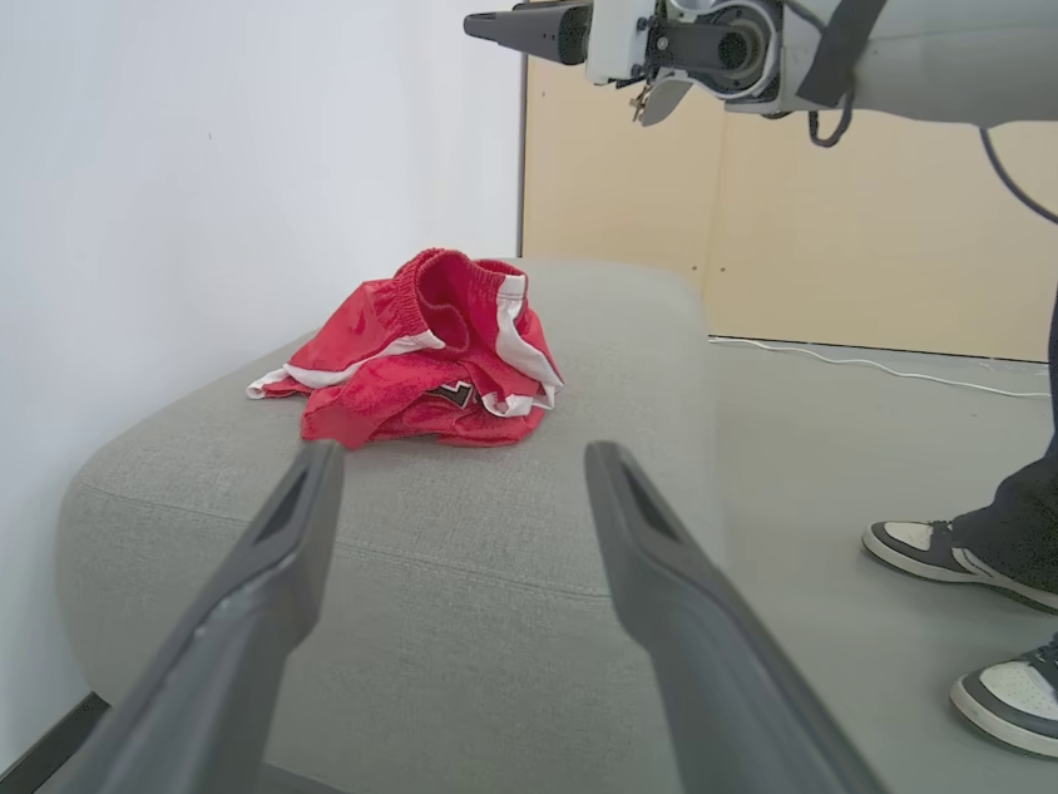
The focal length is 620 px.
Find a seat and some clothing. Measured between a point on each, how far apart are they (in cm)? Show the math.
Seat: pixel (451, 566), depth ≈ 39.8 cm
Clothing: pixel (414, 364), depth ≈ 46.0 cm
Offset across the image ≈ 13.5 cm
Depth offset = 46.0 - 39.8 = 6.2 cm
Distance = sqrt(offset across the image^2 + depth offset^2) = sqrt(13.5^2 + 6.2^2) = 14.9 cm
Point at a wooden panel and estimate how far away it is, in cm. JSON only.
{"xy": [865, 241], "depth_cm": 163.9}
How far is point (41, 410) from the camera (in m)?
0.539
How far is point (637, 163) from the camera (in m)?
1.690
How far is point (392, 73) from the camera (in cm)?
101.0
